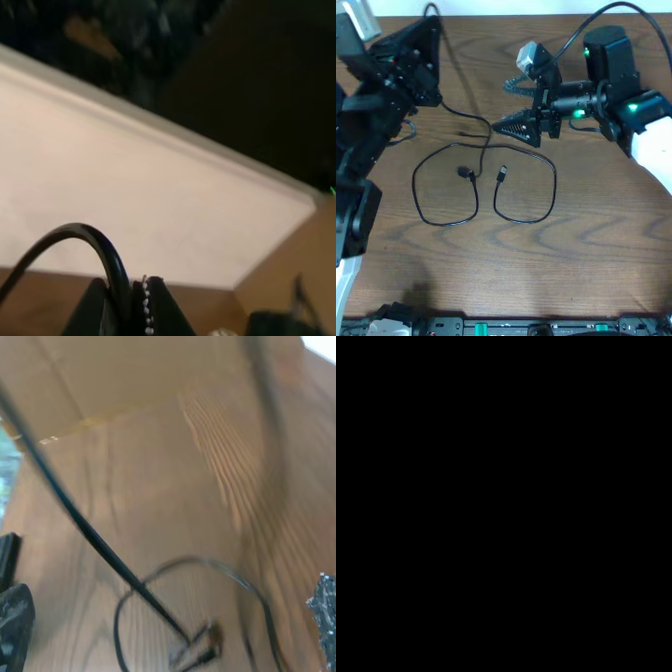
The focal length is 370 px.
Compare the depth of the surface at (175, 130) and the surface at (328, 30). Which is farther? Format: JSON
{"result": "surface at (328, 30)"}
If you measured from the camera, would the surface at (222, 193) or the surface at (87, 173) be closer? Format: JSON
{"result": "surface at (87, 173)"}
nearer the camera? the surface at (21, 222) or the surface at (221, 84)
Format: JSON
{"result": "surface at (21, 222)"}
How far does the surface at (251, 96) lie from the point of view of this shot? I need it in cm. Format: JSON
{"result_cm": 95}
